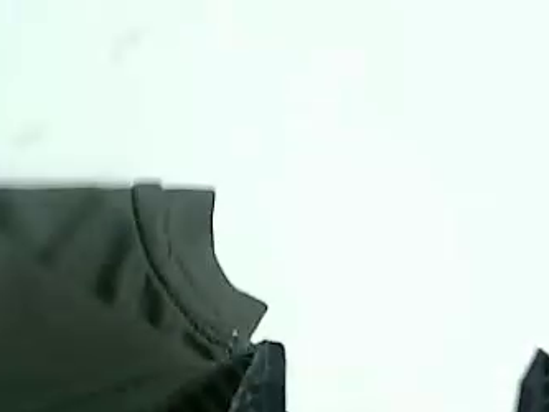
Could you estimate how far the spot at pixel column 147, row 132 is from the camera, in centimeters? Leave out the unit. 25.9
Could you estimate how far the spot at pixel column 229, row 86 is from the camera, in centimeters? Leave out the unit. 27.8
Could you estimate how far the spot at pixel column 396, row 45 is from the camera, in centimeters? Leave out the unit. 31.4
Could you estimate how far the spot at pixel column 89, row 32 is from the camera, in centimeters? Leave out the unit. 26.5
Could you estimate how far the spot at pixel column 383, row 96 is from the camera, in centimeters? Leave out the unit. 30.2
Could you estimate how far the spot at pixel column 454, row 206 is from the camera, in centimeters? Leave out the unit. 29.4
